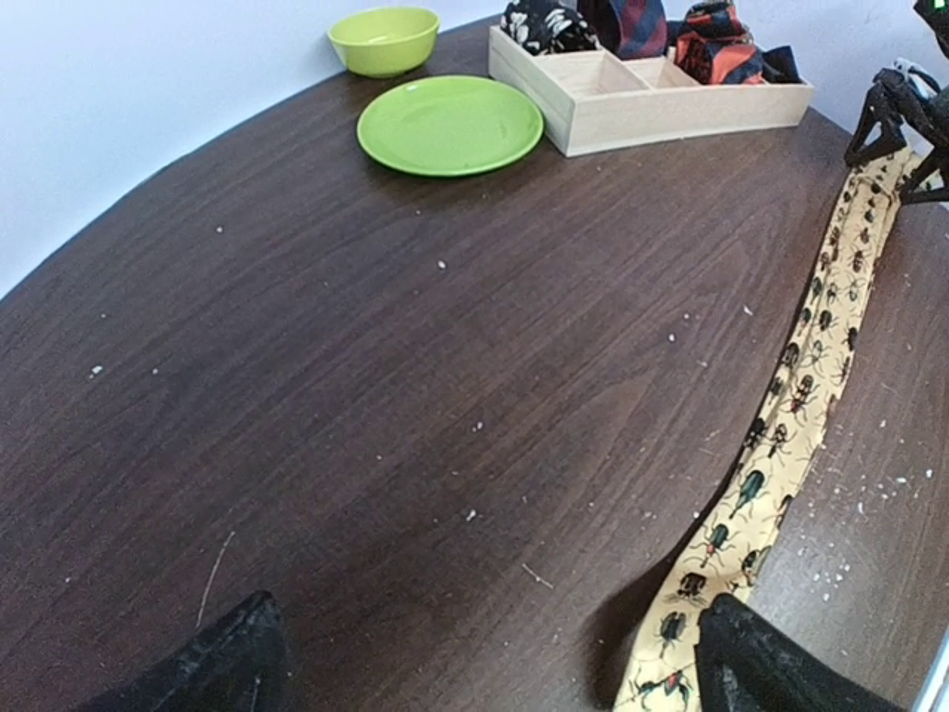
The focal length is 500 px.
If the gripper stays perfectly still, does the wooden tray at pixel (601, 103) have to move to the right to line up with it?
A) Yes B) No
B

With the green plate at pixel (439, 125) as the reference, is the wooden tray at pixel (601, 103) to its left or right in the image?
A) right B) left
A

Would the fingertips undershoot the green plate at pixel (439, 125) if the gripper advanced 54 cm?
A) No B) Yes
A

